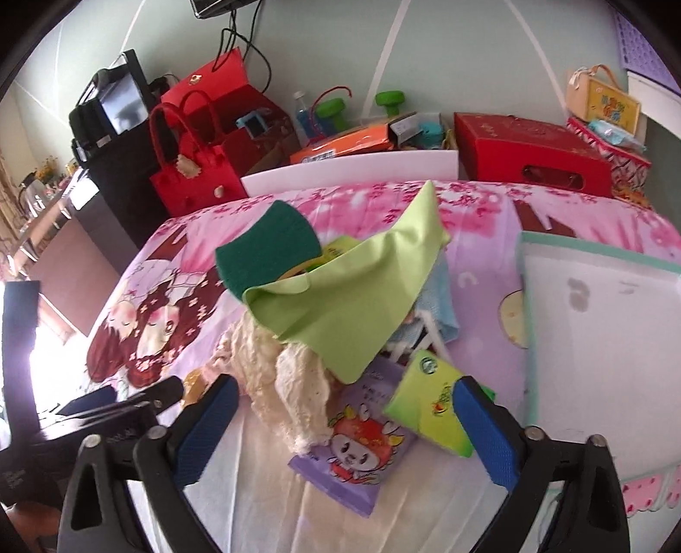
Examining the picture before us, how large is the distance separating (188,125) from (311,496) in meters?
0.614

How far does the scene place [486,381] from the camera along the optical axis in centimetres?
16.5

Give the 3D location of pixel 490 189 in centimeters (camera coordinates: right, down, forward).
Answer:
(22.0, -13.3, 33.4)

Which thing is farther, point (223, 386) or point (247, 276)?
point (247, 276)

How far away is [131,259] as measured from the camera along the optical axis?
0.630 meters

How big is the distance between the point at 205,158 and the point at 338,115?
0.338 meters

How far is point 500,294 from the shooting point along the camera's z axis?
216 millimetres

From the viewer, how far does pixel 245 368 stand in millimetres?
167

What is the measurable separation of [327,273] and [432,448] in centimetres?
13.9

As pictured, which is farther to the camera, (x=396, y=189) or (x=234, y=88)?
(x=234, y=88)

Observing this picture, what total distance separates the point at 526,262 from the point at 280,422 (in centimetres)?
27.4

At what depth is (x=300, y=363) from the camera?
0.131 meters

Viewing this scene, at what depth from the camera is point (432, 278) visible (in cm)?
18.3

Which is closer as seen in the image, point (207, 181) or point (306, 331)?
point (306, 331)

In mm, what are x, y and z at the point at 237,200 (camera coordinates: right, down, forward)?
(-228, -172, 544)

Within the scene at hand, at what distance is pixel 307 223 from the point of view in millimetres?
245

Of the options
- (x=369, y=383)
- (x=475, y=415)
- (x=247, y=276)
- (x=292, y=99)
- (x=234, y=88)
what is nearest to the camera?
(x=475, y=415)

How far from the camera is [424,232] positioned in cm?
17.7

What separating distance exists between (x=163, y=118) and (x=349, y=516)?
938 millimetres

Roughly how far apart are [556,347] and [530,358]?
3.5 cm

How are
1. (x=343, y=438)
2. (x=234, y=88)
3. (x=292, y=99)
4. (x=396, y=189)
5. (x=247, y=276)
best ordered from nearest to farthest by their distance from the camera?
(x=343, y=438), (x=247, y=276), (x=396, y=189), (x=234, y=88), (x=292, y=99)

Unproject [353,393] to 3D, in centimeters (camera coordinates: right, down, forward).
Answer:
(0.9, 7.9, 16.8)

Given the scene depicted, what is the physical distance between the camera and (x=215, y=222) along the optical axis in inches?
17.59
